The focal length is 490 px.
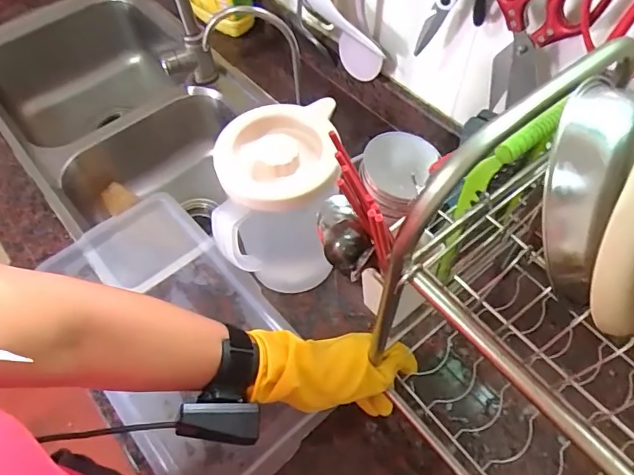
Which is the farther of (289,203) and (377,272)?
(289,203)

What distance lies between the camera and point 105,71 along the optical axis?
1220mm

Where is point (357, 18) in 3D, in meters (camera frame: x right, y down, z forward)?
(0.063, -0.338, 0.748)

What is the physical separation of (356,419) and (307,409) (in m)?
0.104

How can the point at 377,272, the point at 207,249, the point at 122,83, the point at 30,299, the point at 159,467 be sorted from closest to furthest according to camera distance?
the point at 30,299 → the point at 377,272 → the point at 159,467 → the point at 207,249 → the point at 122,83

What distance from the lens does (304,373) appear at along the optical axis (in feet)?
1.509

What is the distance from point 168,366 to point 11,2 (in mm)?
1235

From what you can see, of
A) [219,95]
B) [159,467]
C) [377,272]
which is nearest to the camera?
[377,272]

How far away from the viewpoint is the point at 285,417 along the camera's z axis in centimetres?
56.9

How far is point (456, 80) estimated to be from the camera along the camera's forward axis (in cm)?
69.8

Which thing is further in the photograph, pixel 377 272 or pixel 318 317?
pixel 318 317

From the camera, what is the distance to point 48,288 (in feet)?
1.129

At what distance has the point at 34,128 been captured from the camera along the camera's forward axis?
4.002 feet

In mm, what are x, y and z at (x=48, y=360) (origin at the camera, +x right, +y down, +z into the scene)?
(-191, 88, 346)

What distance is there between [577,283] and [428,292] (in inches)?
3.48

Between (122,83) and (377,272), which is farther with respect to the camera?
(122,83)

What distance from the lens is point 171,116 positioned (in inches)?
40.71

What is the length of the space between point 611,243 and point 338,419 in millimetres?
398

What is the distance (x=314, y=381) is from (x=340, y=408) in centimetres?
12.3

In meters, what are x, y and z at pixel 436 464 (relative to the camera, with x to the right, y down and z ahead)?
(0.134, 0.254, 0.544)

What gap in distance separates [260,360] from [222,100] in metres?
0.649

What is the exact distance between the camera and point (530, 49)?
52.9cm

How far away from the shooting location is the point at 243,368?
431 millimetres
